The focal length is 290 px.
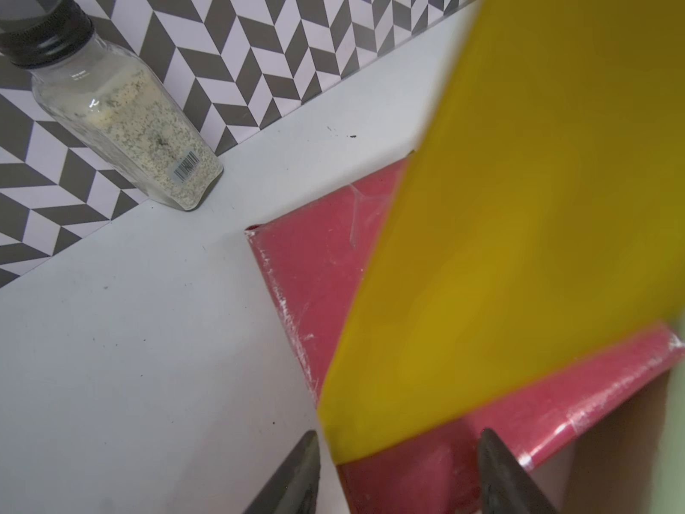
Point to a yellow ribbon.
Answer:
(549, 199)

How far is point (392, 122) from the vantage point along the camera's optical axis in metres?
0.271

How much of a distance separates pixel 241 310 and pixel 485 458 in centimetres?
17.8

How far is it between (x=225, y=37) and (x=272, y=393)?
26.0cm

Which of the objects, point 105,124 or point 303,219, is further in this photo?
point 105,124

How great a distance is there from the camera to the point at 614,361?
9.2 centimetres

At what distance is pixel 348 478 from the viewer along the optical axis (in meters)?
0.087

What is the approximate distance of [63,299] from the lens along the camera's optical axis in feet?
0.817

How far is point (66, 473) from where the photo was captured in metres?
0.189

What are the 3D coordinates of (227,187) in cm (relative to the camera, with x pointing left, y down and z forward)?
(9.8, -5.6, 26.9)

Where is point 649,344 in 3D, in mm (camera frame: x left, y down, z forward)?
(-115, 30, 93)

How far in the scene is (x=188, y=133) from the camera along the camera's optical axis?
23.9 cm

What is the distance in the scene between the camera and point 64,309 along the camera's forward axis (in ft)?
0.801

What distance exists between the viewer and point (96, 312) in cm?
23.7

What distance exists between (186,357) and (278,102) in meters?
0.233

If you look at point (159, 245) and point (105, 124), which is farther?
point (159, 245)

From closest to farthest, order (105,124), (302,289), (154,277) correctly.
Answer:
(302,289)
(105,124)
(154,277)

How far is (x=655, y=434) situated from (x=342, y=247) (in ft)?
0.457

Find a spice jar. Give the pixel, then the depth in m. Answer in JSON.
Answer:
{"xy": [125, 116], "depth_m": 0.200}
